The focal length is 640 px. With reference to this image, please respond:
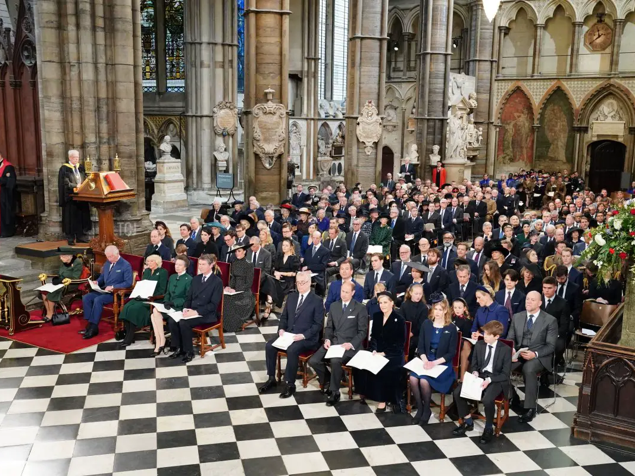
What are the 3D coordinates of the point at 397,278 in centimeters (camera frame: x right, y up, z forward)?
(124, -63, 989)

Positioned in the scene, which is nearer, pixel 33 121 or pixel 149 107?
pixel 33 121

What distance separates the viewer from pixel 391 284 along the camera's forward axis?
9355mm

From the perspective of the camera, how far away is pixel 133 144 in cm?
1239

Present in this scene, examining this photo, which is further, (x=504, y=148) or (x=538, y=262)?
(x=504, y=148)

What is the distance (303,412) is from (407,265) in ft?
10.2

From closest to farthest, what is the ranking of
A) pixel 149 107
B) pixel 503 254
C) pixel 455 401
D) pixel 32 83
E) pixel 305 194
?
pixel 455 401 → pixel 503 254 → pixel 32 83 → pixel 305 194 → pixel 149 107

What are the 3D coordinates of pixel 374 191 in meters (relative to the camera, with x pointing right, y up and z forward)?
(1.64, 1.32, 18.28)

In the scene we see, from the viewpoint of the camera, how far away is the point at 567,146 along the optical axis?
29.8 m

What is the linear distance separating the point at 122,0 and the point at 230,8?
38.9ft

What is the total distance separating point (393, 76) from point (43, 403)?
30.5 meters

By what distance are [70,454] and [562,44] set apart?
29.2 metres

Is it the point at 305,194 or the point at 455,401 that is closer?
the point at 455,401

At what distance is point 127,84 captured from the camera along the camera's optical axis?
1204 centimetres

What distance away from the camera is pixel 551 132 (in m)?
30.1

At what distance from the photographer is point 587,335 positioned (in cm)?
808

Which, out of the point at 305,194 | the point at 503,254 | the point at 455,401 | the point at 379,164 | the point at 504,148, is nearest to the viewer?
the point at 455,401

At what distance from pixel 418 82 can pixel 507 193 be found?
23.9 feet

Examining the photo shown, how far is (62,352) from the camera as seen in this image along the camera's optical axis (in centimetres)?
879

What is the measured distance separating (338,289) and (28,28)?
8427 millimetres

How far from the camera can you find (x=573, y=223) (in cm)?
1319

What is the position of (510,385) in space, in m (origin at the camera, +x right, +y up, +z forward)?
(2.12, -1.62, 6.99)

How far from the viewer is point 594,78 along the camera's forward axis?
93.4 feet
